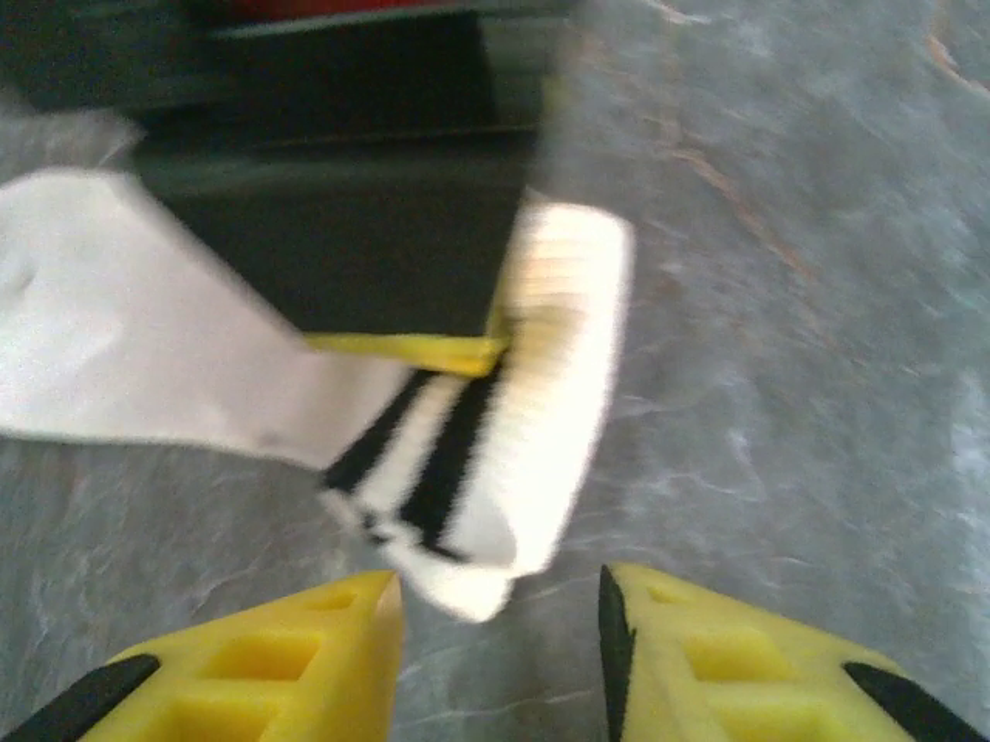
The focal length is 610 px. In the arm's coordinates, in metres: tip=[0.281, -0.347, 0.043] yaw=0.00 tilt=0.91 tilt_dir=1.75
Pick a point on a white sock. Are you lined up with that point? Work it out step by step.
White sock: at (526, 387)
Where the gripper would land, going straight down: (532, 609)
Gap right in the image: about 0.004 m
Gap up in the image: about 0.038 m
Image right, in the arm's axes = (cos(yaw), sin(yaw)) = (cos(0.00), sin(0.00)) = (1.000, 0.000)
Image up, in the arm's axes = (-sin(yaw), cos(yaw)) = (0.000, 1.000)
Move = gap right * image right + gap up * image up = 0.004 * (1.000, 0.000) + 0.038 * (0.000, 1.000) = (0.004, 0.038) m
Goal = tip + move = (0.281, -0.347) + (0.004, 0.038) = (0.285, -0.309) m
Length of the move = sqrt(0.004^2 + 0.038^2) = 0.038 m
Lined up (within 0.02 m)? 0.038 >= 0.02, so no
